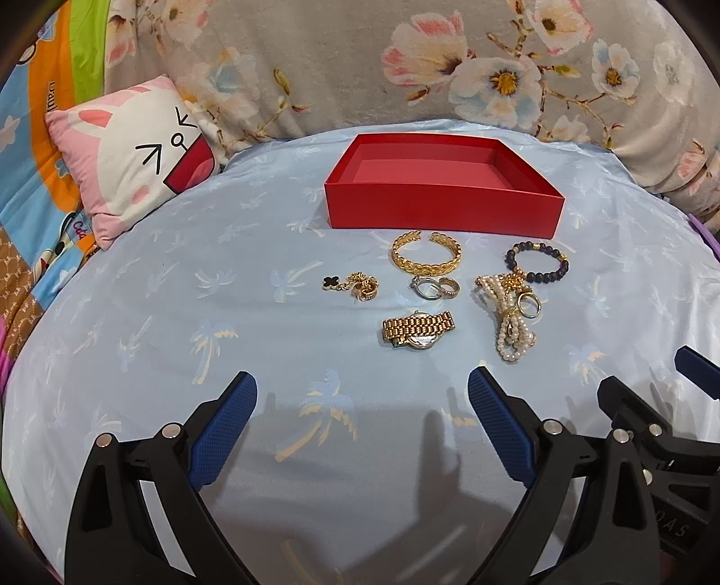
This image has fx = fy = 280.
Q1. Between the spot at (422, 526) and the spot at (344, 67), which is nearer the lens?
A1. spot at (422, 526)

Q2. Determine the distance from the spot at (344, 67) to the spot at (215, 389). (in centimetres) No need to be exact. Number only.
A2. 60

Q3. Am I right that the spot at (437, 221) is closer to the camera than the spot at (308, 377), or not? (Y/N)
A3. N

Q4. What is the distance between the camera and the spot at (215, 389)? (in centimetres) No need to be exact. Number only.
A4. 15

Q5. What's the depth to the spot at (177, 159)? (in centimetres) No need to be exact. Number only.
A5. 43

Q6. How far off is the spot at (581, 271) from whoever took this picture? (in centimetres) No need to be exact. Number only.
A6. 20

